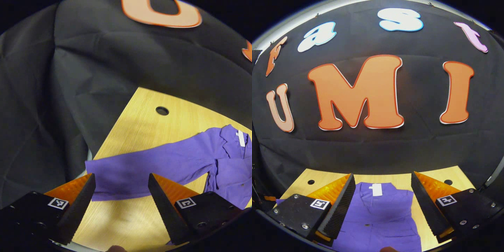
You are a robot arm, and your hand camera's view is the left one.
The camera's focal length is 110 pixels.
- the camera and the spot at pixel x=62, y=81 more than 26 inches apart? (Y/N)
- N.
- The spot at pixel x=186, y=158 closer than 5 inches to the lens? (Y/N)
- N.
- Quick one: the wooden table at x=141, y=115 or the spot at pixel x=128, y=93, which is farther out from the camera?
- The spot at pixel x=128, y=93 is the farther one.
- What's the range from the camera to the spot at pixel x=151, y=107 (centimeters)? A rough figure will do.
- About 44 centimeters from the camera.
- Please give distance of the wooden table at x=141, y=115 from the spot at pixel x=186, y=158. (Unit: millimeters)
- It's about 228 millimeters.
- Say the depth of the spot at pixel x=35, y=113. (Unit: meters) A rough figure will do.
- Close to 0.40 meters.
